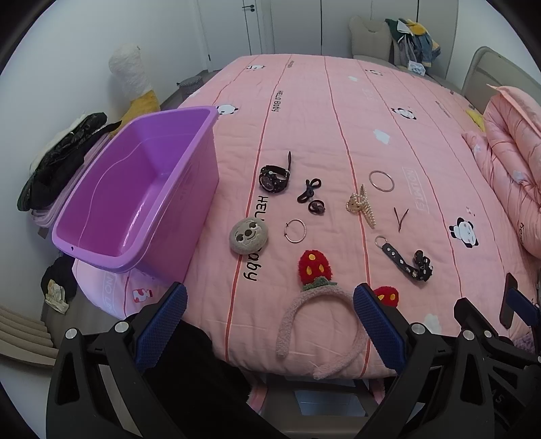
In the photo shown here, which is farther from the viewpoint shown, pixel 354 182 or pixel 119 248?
pixel 354 182

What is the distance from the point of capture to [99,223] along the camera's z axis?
330 millimetres

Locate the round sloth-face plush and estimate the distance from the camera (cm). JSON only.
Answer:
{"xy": [249, 235], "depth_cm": 37.5}

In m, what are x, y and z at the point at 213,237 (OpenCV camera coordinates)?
(-0.119, 0.025, 0.416)

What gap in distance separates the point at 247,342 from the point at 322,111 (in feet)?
2.436

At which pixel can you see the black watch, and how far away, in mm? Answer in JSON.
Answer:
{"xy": [274, 176], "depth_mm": 445}

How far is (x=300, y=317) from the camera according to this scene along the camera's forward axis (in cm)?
32.5

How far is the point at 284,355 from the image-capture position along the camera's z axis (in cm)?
29.4

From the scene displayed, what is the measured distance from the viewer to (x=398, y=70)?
3.887 feet

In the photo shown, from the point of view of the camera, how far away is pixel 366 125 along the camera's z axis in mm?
610

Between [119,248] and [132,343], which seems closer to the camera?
[132,343]

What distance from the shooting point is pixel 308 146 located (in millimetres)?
555

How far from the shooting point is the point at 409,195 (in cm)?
44.5

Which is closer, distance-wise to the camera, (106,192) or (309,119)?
(106,192)

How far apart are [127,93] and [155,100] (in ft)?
0.896

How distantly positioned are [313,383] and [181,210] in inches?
22.28

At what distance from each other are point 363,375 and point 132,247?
0.412m

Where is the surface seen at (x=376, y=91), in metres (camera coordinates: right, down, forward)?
(0.529, -0.676, 0.780)

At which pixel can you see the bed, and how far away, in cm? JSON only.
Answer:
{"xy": [338, 111], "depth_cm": 65.9}

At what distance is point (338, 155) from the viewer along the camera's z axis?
0.528 metres
